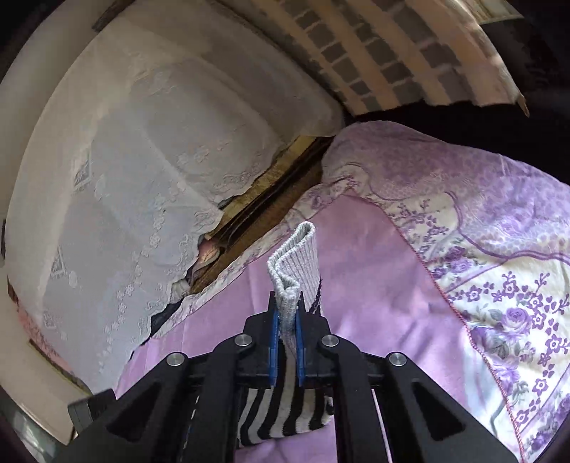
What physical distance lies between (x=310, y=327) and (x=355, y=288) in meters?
0.151

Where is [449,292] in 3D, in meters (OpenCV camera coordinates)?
(0.130, 0.040, 0.137)

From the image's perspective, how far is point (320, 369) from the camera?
65mm

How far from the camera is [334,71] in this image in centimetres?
31.7

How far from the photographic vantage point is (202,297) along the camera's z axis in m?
0.493

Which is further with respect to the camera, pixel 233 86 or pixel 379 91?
pixel 233 86

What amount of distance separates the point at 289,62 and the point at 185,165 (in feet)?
1.299

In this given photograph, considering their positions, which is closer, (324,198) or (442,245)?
(442,245)

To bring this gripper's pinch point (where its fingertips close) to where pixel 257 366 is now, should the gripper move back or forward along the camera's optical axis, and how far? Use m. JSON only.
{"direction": "back", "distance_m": 0.061}

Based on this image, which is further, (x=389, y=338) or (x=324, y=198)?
(x=324, y=198)

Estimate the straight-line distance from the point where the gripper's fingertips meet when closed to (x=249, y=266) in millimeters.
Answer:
269

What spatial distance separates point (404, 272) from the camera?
0.186 m

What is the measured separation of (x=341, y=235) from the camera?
290mm

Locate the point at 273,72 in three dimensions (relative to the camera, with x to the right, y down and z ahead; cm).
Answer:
(-3.4, -45.2, 45.6)

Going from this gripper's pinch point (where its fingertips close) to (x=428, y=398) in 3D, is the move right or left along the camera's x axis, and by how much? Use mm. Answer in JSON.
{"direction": "right", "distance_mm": 44}

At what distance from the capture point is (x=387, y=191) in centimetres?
27.1

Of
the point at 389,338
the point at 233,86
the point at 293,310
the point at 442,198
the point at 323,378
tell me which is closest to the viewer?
the point at 323,378

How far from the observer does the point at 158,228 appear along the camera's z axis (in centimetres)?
55.8

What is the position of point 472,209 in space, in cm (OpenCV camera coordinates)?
(18.0, -3.1, 15.4)

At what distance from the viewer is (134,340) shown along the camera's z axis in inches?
27.37

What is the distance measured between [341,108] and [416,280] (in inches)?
19.61

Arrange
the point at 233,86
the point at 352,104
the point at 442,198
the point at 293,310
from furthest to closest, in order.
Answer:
1. the point at 233,86
2. the point at 352,104
3. the point at 442,198
4. the point at 293,310

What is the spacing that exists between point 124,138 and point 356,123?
0.615 metres

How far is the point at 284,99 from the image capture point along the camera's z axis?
48.8cm

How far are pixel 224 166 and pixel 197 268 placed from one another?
0.321 m

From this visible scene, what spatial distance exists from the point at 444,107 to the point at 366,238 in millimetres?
240

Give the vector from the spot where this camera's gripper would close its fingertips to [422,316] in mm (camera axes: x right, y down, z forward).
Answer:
(108, 24, 16)
